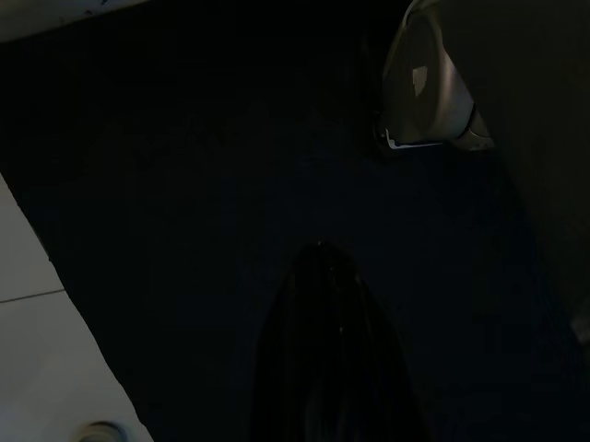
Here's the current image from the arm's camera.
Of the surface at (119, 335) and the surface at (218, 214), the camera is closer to the surface at (218, 214).
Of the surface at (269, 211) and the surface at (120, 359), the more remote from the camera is the surface at (120, 359).
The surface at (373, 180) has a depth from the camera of 556 millimeters.
